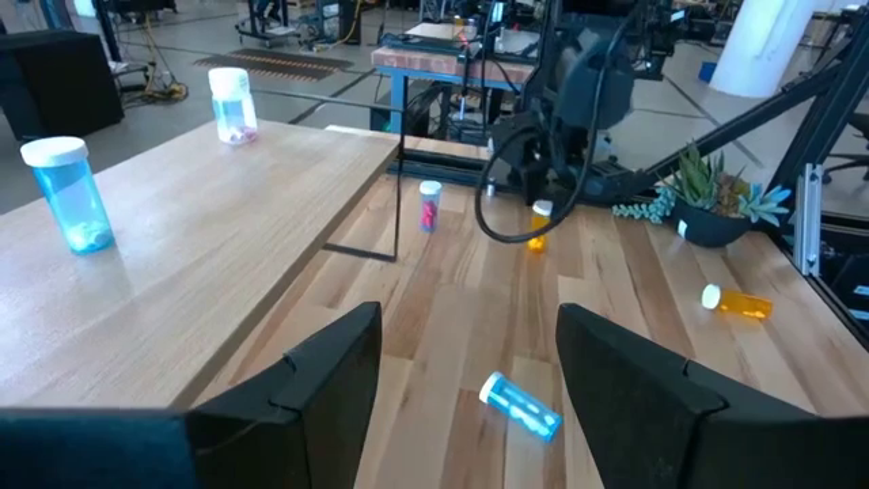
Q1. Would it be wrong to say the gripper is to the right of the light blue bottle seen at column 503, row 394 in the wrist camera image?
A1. Yes.

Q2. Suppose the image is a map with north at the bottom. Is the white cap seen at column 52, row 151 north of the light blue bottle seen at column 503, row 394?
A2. No.

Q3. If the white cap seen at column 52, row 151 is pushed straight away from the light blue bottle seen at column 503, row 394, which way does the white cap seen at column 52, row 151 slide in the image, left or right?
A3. Left.

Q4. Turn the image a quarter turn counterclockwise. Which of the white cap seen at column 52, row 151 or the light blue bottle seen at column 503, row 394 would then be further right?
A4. The light blue bottle.

